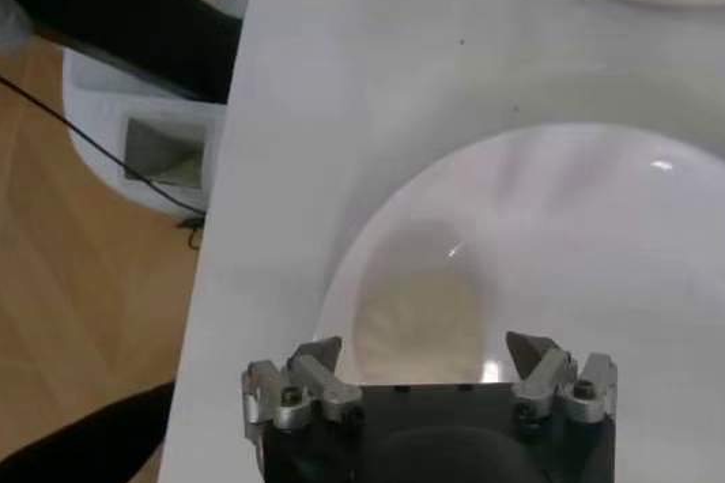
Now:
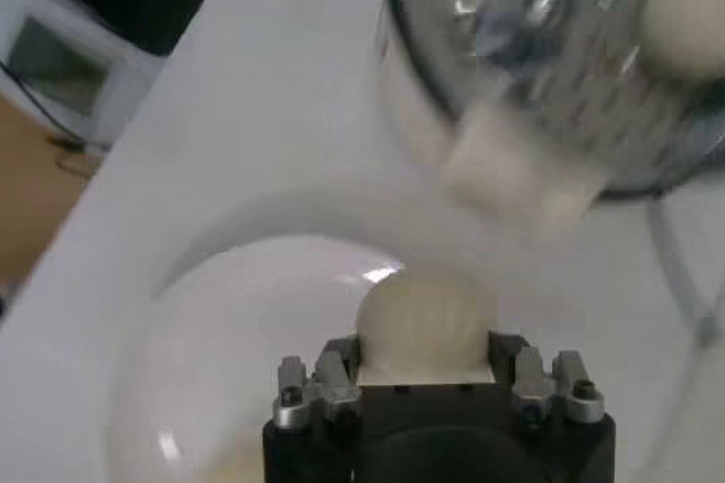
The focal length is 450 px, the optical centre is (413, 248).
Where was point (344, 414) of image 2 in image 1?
on the gripper
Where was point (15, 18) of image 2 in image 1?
[121, 123]
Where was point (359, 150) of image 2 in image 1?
[504, 23]
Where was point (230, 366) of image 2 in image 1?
[443, 352]
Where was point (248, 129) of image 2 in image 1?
[361, 55]
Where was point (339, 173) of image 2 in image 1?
[490, 61]
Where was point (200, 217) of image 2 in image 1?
[342, 179]
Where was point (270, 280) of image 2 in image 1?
[456, 222]
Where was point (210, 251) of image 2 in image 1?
[367, 216]
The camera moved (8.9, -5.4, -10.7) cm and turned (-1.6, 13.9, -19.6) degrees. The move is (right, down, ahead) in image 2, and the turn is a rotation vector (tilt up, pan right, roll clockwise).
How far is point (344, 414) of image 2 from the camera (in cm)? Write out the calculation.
Same point in image 1: it moves with the camera, so can't triangulate
Estimated depth ≈ 14.3 cm
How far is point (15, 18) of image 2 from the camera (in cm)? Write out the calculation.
Same point in image 1: (121, 123)
Lens distortion: small
Without the rotation = (121, 123) rotated by (1.6, -13.9, 19.6) degrees = (12, -51)
Disparity in y = -51 − 18 = -69 px
Pixels from centre = -51 − 248 = -299 px
Depth = (focal length × move down − pixels from centre × move ahead) / disparity = (450 × (-5.4) − (-299) × (-10.7)) / (-69) = (-2430 − 3199.3) / (-69) = -5629.3 / (-69) = 81.6 cm
